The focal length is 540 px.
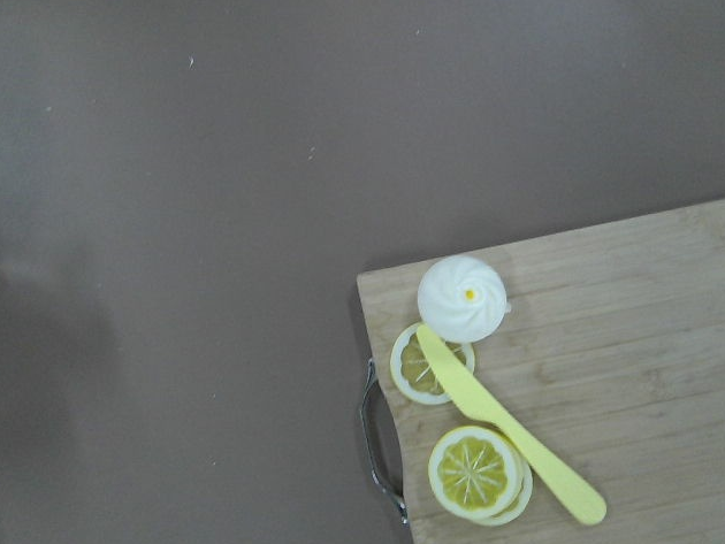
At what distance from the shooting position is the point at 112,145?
419 millimetres

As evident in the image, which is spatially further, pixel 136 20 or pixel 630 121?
pixel 136 20

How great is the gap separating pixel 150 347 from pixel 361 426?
0.167 m

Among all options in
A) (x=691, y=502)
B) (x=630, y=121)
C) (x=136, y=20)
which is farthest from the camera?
(x=136, y=20)

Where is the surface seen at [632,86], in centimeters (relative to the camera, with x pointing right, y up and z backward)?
(20.6, 14.2, -40.9)

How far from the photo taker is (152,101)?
1.388 feet

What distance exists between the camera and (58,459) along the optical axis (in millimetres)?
388

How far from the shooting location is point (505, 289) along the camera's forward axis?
1.241 feet

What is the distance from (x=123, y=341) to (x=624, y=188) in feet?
1.278

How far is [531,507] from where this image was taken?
35.5 cm

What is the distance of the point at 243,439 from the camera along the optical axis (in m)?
0.385

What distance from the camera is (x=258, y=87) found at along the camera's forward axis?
0.421m

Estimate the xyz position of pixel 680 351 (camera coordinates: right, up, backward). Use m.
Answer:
(0.221, -0.055, -0.370)

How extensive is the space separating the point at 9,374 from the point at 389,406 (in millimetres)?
284

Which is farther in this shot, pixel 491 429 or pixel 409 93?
pixel 409 93

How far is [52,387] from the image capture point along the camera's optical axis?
1.297 feet

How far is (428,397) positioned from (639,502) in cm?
15.6

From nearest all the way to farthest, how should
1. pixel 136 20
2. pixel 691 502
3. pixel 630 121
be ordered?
1. pixel 691 502
2. pixel 630 121
3. pixel 136 20

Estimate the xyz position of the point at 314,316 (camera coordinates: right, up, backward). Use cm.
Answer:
(-3.5, -3.3, -39.5)

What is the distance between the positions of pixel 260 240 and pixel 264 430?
139 millimetres

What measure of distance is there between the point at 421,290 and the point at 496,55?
0.660ft

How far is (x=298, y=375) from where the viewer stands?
0.390 metres
